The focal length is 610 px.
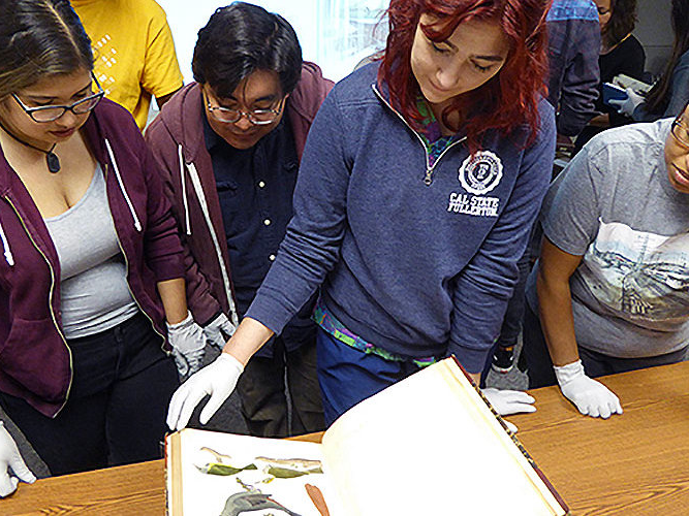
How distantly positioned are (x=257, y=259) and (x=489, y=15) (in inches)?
30.3

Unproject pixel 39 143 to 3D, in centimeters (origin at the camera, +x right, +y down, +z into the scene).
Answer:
(-50, -19, 98)

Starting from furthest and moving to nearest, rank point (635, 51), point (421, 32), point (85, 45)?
point (635, 51), point (85, 45), point (421, 32)

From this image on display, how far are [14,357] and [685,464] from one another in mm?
1098

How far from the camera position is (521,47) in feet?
2.55

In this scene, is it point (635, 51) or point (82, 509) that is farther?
point (635, 51)

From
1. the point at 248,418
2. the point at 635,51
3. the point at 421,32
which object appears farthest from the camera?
the point at 635,51

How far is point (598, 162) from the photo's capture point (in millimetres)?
1020

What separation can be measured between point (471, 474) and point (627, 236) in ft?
1.85

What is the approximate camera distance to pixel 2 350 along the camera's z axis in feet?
3.26

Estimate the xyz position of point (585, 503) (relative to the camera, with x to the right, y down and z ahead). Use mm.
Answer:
(345, 352, 888)

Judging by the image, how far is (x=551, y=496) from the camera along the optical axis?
2.02 feet

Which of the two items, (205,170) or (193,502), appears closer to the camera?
(193,502)

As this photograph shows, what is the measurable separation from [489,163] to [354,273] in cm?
27

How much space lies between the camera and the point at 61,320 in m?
1.03

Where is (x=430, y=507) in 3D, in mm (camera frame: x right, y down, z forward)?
(92, 269, 658)

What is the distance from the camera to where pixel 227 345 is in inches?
37.1

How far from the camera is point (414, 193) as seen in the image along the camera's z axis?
91 centimetres

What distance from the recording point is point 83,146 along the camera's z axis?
106cm

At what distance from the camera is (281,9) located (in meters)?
3.04

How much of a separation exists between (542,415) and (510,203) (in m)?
0.38

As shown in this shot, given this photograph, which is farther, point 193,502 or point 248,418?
point 248,418

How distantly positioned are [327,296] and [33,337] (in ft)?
1.66
